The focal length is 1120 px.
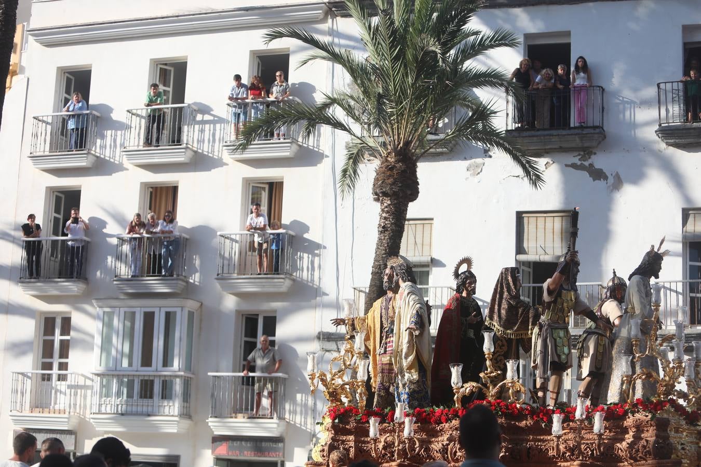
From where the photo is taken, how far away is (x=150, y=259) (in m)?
26.9

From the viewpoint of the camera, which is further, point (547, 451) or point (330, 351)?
point (330, 351)

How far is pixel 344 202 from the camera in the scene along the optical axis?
85.1 feet

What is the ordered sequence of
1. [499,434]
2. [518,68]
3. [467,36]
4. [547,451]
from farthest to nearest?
[518,68]
[467,36]
[547,451]
[499,434]

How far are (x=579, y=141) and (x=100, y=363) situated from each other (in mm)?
12225

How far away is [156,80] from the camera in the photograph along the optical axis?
93.2 ft

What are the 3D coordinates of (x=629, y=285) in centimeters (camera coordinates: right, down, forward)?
(340, 64, 1370)

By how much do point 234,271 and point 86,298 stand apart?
404 centimetres

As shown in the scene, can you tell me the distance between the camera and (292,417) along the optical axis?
25.3 metres

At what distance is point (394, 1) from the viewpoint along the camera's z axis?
21328 mm

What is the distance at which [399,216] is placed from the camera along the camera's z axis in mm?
21531

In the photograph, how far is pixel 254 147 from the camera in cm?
2633

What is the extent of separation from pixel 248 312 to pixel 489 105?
24.4 ft

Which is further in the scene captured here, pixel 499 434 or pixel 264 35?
pixel 264 35

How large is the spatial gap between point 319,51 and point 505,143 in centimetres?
602

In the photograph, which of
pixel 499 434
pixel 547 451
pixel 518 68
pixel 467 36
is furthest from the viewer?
pixel 518 68

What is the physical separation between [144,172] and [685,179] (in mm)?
12781

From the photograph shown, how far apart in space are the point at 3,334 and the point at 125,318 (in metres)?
3.62

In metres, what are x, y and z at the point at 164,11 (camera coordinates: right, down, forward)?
(-4.67, -5.58, 28.23)

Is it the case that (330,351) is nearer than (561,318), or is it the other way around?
(561,318)

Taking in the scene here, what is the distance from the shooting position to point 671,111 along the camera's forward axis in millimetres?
23734

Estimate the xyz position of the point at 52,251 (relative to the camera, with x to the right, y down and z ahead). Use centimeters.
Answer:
(-741, 44, 2789)

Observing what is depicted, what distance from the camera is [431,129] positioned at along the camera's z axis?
75.6 feet
